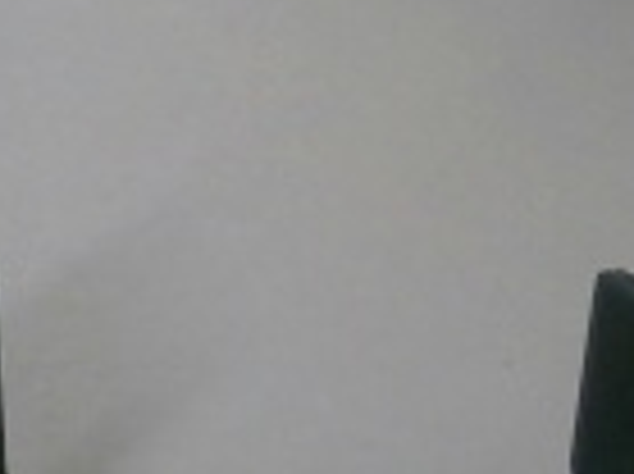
camera to the spot at pixel x=244, y=20 distance pls
Answer in centimeters.
21.7 cm.

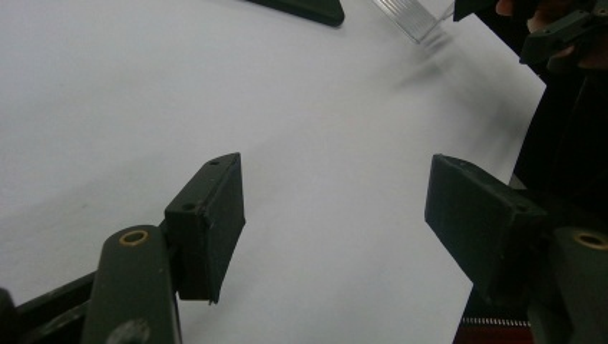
camera to the spot at pixel x=192, y=36 distance pls
Answer in centimeters.
20.9 cm.

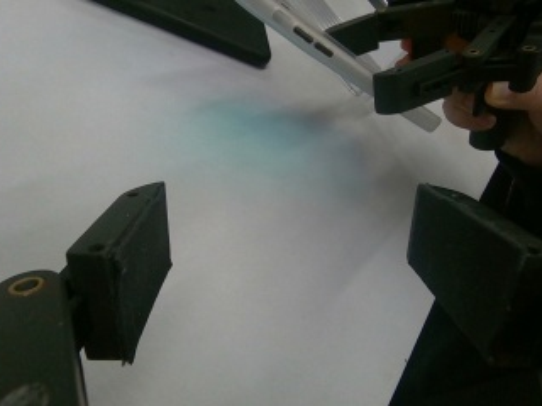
camera to the spot at pixel x=388, y=278 distance pls
Answer in centimeters.
26.2 cm.

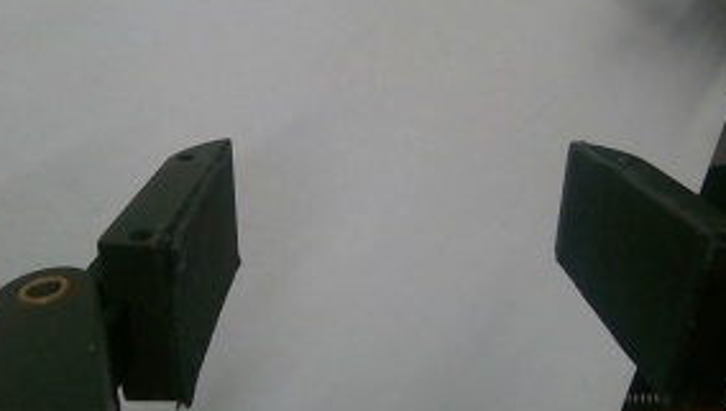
camera to the spot at pixel x=236, y=93 distance pls
Answer in centimeters.
18.3 cm.

